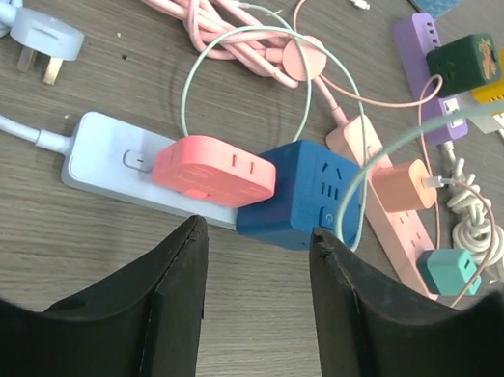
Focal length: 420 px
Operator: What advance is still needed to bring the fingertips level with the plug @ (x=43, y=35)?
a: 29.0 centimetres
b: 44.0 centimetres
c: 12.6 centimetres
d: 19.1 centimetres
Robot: c
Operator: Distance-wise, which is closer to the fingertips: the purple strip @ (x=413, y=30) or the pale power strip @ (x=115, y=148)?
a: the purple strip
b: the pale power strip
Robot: b
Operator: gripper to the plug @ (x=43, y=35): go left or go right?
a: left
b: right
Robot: a
